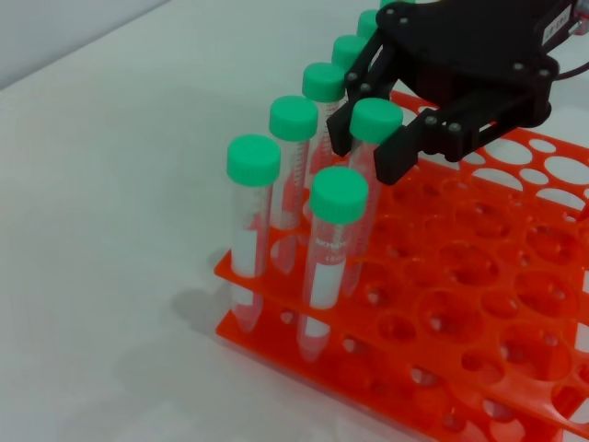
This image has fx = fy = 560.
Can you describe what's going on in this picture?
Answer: A black robotic gripper is at one of several clear, green-capped tubes standing in a red rack with round holes.
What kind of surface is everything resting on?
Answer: A plain, whitish tabletop
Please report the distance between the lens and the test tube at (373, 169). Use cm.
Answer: around 24 centimeters
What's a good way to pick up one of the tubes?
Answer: Grip it gently near the cap and lift it straight up out of its hole.
